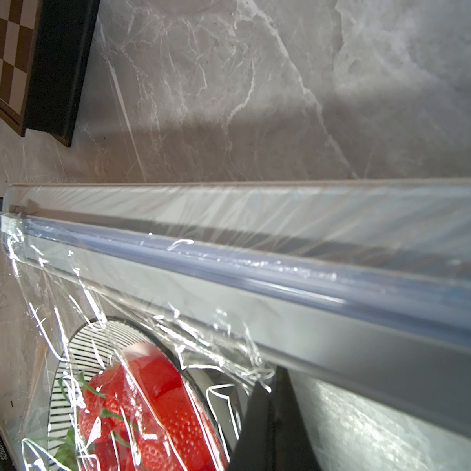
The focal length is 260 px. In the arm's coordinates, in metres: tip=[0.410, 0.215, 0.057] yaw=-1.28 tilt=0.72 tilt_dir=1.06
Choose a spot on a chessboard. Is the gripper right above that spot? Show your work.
Chessboard: pixel (23, 41)
Where the gripper would land: (320, 340)
Error right in the image ≈ -0.277 m
Error up in the image ≈ 0.216 m
Image right, in the arm's axes = (cos(yaw), sin(yaw)) = (cos(-1.28), sin(-1.28)) = (0.287, -0.958)
Image up, in the arm's axes = (-sin(yaw), cos(yaw)) = (0.958, 0.287)
Move = error right * image right + error up * image up = -0.277 * (0.287, -0.958) + 0.216 * (0.958, 0.287) = (0.127, 0.327) m
Target = tip + move = (0.410, 0.215) + (0.127, 0.327) = (0.537, 0.542) m
Length of the move = sqrt(0.127^2 + 0.327^2) = 0.351 m
Lined up (within 0.02 m)? 0.351 >= 0.02, so no
